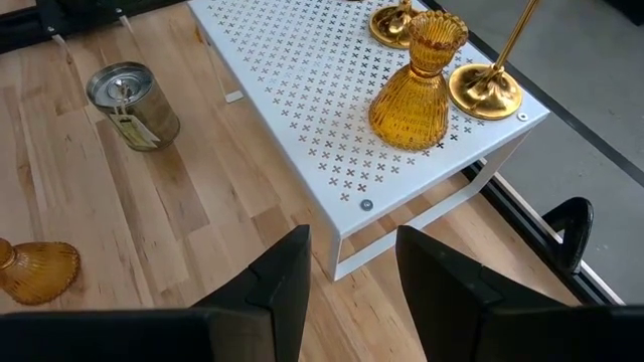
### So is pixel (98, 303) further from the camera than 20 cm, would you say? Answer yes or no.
Yes

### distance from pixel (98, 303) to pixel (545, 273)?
Approximately 50.6 cm

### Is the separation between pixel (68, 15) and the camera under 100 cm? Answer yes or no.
Yes

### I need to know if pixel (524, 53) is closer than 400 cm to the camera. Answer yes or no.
Yes

